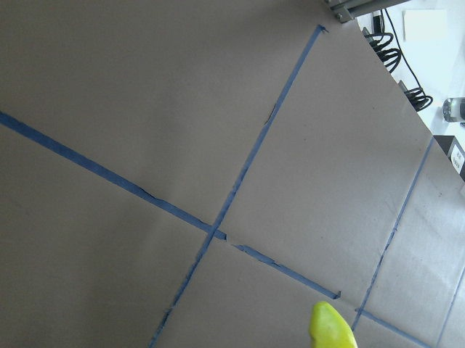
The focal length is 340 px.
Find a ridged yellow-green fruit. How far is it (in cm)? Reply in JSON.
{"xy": [330, 331], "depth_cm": 22.6}
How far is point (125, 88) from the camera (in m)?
0.352
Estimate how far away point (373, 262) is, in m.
0.646
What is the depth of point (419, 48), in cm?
83.2
